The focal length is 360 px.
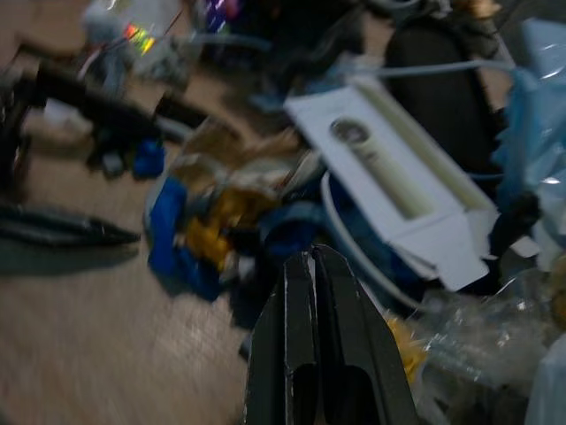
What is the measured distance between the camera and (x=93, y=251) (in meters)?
0.20

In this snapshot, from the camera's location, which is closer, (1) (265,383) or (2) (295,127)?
(1) (265,383)

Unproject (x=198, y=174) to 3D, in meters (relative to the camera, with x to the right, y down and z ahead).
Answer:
(-0.050, -0.022, 0.213)

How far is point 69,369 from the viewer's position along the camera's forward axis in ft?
0.52

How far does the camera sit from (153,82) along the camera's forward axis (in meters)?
0.28

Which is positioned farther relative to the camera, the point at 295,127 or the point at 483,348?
the point at 295,127

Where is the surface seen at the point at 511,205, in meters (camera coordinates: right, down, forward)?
(0.126, -0.003, 0.198)

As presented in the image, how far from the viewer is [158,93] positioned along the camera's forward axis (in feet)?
0.92

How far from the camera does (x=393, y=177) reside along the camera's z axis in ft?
0.68

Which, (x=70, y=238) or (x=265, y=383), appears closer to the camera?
(x=265, y=383)

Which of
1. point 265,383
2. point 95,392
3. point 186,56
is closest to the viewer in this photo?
point 265,383

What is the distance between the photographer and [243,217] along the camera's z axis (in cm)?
20.3

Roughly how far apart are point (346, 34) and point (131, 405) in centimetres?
25.3

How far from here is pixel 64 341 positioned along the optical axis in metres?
0.16

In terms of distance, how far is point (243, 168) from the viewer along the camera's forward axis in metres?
0.21

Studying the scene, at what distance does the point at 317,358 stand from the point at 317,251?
0.03 metres

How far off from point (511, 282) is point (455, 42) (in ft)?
0.74

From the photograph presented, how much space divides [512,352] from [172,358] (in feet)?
0.51

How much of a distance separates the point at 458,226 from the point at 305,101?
0.12 metres

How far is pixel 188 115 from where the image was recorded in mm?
261

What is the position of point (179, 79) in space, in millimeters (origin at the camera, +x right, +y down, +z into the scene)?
(-84, -108, 291)

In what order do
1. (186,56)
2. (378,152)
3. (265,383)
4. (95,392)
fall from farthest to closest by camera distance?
(186,56), (378,152), (95,392), (265,383)

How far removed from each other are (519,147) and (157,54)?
0.27 meters
